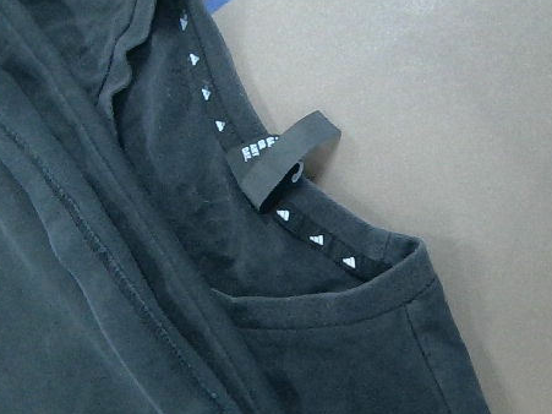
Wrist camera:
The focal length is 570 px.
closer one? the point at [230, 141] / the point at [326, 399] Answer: point at [326, 399]
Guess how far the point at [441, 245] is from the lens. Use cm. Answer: 24.1
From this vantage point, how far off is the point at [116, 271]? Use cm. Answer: 27.0
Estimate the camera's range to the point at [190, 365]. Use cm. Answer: 25.1
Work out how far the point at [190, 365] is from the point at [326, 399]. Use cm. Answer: 6.2
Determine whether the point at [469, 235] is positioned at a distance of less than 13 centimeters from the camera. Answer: nope
